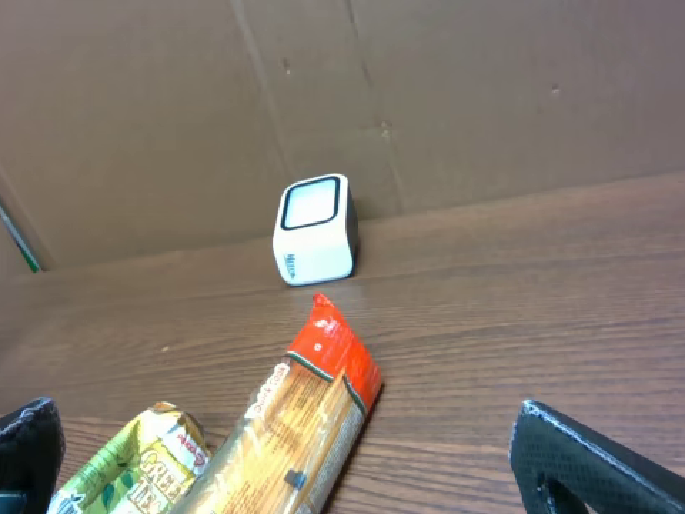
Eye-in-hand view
What is the remaining forward travel for the fingers to reach the green packet at (141,470)?
Roughly 15.2 cm.

if the hand moves 6 cm straight ahead, does it still fall short of the pasta packet at (271,473)
True or false?
True

Tell me which way, left or right, the TCP should go for the green packet at (141,470).
Left for the green packet at (141,470).

For alignment with the pasta packet at (271,473), what lateral step should the arm take?
Something like 0.9 cm left.

Point the gripper at the pasta packet at (271,473): going by the camera picture, up or down?
Looks like down.

on the wrist cam picture how far up or down is the green packet at (141,470) from where the fingers aim
I'd say 19.3 cm down.

